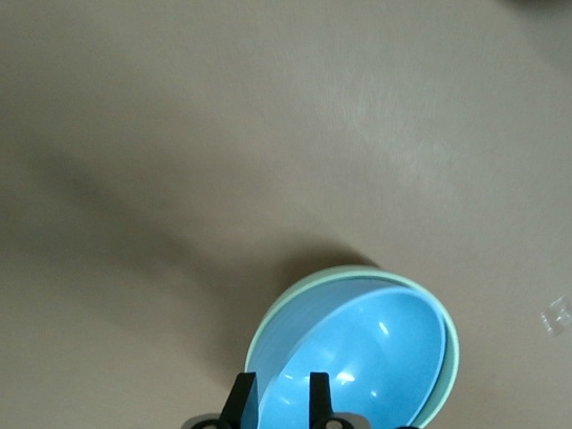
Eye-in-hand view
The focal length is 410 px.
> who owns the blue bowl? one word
Unknown
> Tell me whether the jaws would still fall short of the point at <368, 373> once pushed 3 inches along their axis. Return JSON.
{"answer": true}
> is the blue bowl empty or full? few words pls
looks empty
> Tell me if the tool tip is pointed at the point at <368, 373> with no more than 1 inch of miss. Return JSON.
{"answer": false}
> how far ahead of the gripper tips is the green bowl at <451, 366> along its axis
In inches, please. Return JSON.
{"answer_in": 3.6}
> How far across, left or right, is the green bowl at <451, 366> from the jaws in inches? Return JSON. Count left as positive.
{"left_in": -4.0}
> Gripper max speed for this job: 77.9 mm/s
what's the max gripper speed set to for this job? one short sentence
The max gripper speed is set to 77.9 mm/s.
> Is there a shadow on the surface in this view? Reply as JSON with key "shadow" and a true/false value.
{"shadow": true}
